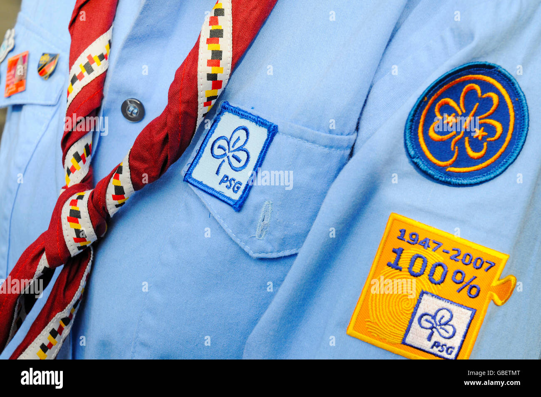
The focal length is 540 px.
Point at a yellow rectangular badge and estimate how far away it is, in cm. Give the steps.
Pixel: (428, 291)
Endpoints: (347, 327), (508, 257)
Size in pixels = sqrt((508 - 347)^2 + (327 - 257)^2) = 176 px
Actual size ≈ 7.5 cm
Depth = focal length * actual size / size in pixels = 540 * 7.5 / 176 = 23.0 cm
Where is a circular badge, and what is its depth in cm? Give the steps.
Pixel: (468, 125)
Endpoints: (421, 169), (514, 79)
Size in pixels = sqrt((514 - 421)^2 + (169 - 79)^2) = 129 px
Actual size ≈ 5.5 cm
Depth = focal length * actual size / size in pixels = 540 * 5.5 / 129 = 23.0 cm
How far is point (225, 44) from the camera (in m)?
0.244
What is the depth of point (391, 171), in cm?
23.6
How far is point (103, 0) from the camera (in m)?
0.283
